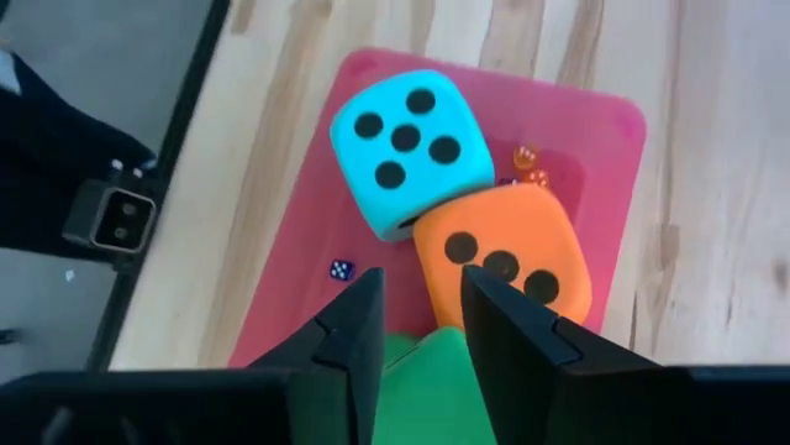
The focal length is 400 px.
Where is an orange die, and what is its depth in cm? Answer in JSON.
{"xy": [500, 229], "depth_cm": 20.5}
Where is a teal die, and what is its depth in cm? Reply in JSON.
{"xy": [410, 146], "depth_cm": 22.3}
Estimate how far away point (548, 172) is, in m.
0.290
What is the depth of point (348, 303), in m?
0.081
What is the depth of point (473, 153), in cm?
21.8
